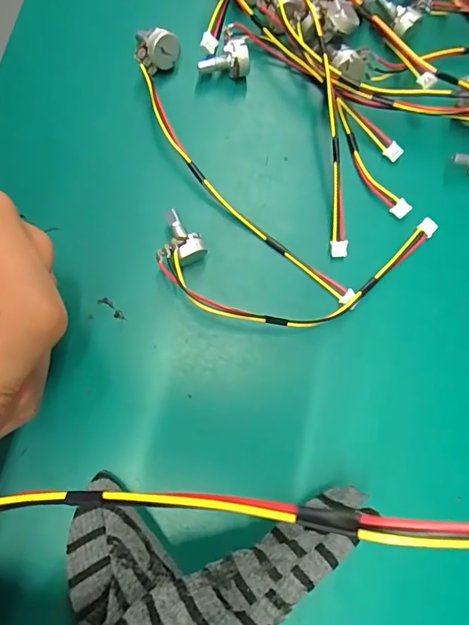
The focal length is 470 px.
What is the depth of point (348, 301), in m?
0.195
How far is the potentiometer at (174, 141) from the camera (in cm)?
21.8
